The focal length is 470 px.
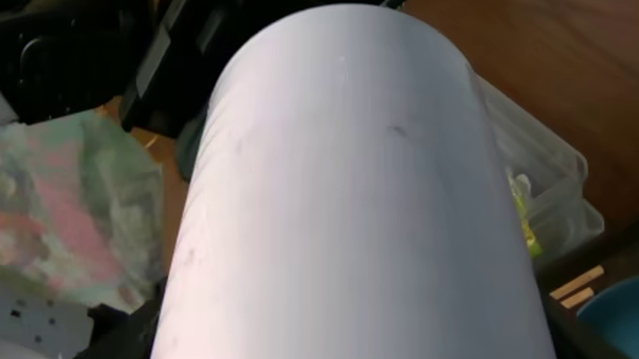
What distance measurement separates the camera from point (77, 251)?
3.562ft

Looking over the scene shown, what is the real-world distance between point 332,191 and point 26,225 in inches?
45.06

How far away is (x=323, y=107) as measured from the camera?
0.075 metres

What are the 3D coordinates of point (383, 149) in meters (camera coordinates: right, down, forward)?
(0.009, -0.004, 0.068)

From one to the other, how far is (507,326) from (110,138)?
1.008 metres

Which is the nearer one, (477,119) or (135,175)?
(477,119)

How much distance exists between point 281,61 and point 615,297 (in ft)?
1.148

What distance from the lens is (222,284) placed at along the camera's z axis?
6.3cm

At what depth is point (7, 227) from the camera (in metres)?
1.017

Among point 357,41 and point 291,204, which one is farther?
point 357,41

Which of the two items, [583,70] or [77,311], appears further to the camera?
[583,70]

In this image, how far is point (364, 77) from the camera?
3.15 inches

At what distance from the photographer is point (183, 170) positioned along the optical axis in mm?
183

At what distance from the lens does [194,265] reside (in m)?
0.068

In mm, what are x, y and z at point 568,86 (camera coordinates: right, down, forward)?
(299, -112, 544)

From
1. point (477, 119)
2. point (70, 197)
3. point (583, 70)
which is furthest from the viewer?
point (70, 197)

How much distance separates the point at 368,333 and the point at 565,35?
66.8 cm

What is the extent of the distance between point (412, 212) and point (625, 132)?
50.9cm

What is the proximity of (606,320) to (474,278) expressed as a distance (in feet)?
1.147

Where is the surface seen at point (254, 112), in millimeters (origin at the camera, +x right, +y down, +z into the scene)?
(-11, -12, 81)

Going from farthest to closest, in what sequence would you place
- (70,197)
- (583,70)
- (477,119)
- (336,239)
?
(70,197)
(583,70)
(477,119)
(336,239)

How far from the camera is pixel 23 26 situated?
0.711 ft

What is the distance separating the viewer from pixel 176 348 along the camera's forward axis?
0.065m
